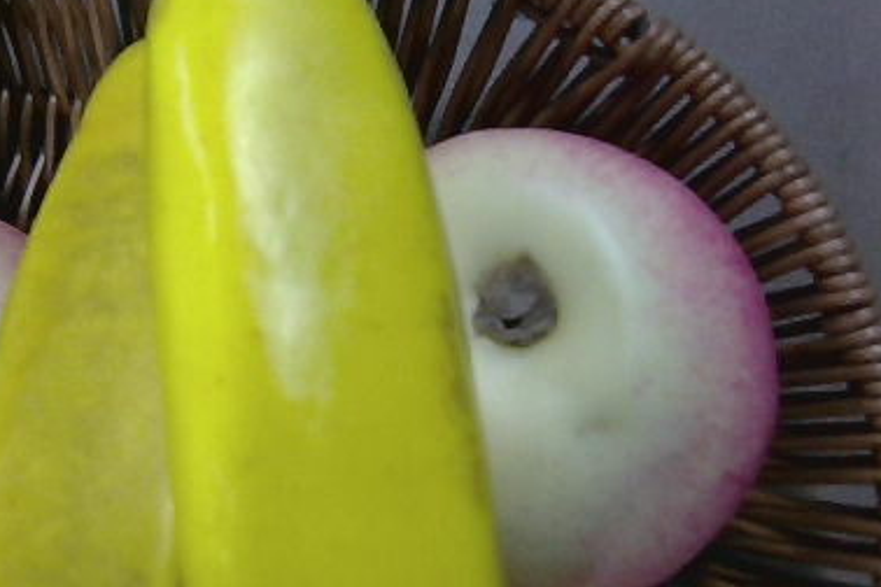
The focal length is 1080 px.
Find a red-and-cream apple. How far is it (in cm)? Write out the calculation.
Location: (616, 308)
Edge pixels: (580, 139), (663, 581)
Size in the image = √((663 − 580)² + (581 − 139)²) = 450 px
Actual size ≈ 7.1 cm
Depth = focal length × actual size ÷ size in the image = 1080 × 7.1 ÷ 450 = 17.0 cm
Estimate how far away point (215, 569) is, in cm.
11.5
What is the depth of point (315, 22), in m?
0.124
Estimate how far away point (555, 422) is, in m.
0.155
